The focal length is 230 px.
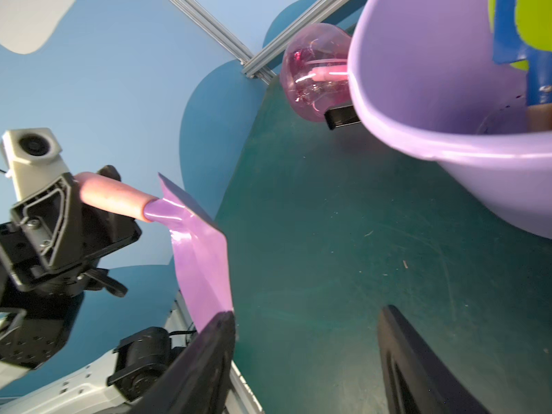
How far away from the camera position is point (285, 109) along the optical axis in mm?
635

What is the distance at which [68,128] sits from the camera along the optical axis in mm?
563

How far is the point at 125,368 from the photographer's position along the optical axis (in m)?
0.401

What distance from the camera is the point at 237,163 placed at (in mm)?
772

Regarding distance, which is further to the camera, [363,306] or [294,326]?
[294,326]

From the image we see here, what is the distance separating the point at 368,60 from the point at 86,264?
0.968 ft

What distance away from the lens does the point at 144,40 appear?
0.618 metres

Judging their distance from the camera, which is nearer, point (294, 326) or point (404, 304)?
point (404, 304)

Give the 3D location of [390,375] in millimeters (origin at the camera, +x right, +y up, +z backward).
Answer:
(43, -58, -85)

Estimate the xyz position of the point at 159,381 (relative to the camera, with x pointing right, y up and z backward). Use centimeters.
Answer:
(-3.0, -4.3, -6.6)

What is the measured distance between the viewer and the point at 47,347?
11.00 inches

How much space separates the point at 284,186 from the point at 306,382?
0.320 m

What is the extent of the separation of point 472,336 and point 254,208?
44.7cm

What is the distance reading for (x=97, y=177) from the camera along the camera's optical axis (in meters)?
0.215

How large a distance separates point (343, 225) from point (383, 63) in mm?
214

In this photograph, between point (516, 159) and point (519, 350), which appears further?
point (519, 350)

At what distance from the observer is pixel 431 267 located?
227 mm
